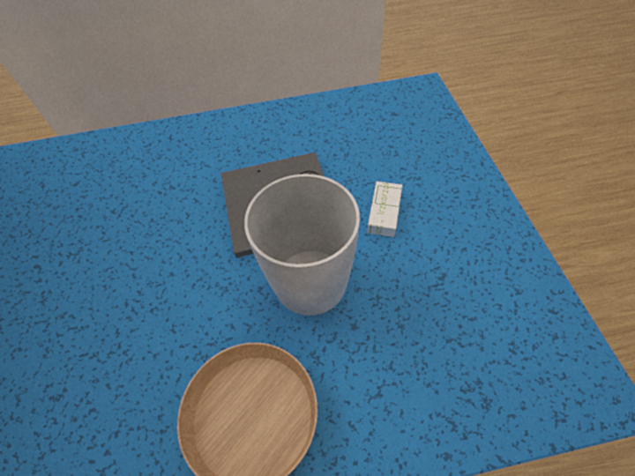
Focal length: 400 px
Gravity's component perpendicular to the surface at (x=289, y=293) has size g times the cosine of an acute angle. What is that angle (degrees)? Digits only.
85

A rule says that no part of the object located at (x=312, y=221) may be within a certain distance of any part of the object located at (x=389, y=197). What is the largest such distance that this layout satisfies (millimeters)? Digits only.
49

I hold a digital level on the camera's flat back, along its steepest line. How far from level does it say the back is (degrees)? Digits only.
34

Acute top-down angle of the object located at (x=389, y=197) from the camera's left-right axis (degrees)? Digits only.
77

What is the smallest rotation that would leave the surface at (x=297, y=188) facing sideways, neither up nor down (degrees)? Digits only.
2

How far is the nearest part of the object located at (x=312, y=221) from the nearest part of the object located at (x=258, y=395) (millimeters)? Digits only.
43

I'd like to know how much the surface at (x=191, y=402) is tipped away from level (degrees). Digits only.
75

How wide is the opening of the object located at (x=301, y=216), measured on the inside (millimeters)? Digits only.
92

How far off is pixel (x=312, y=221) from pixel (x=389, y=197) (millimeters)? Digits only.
112

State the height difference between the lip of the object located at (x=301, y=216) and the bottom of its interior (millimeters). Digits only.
114

